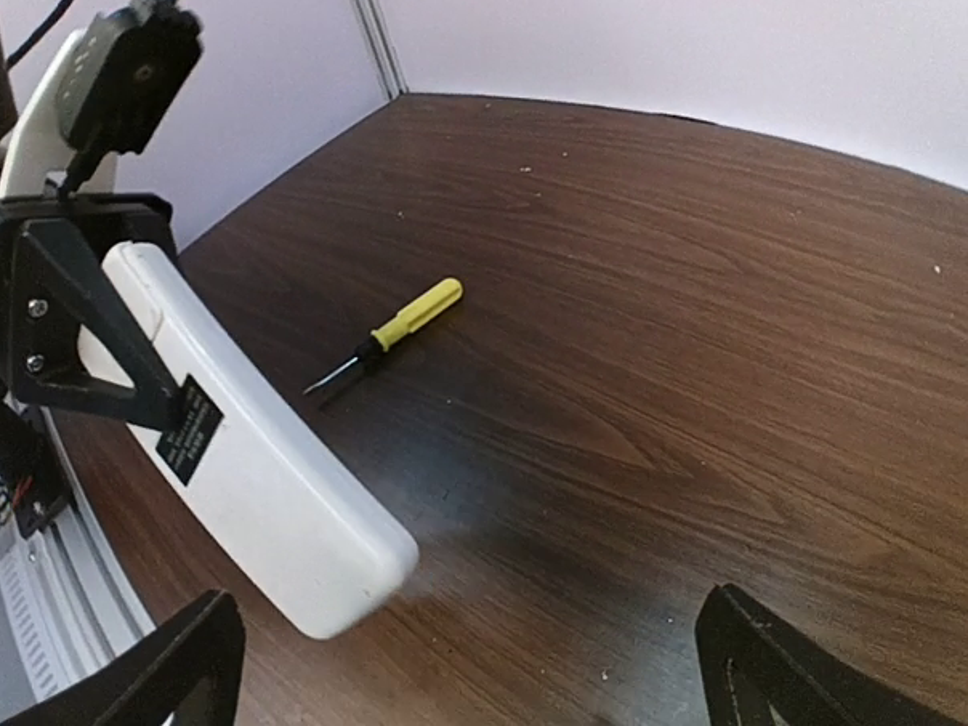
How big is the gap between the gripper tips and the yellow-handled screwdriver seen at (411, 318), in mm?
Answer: 329 mm
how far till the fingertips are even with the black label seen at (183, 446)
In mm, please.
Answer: 55 mm
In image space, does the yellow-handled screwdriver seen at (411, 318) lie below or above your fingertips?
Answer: above
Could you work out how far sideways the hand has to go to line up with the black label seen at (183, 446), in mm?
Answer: left 84 mm
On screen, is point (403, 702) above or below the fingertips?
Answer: below
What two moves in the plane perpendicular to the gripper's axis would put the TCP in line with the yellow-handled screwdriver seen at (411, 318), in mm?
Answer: left 42 mm, down 64 mm
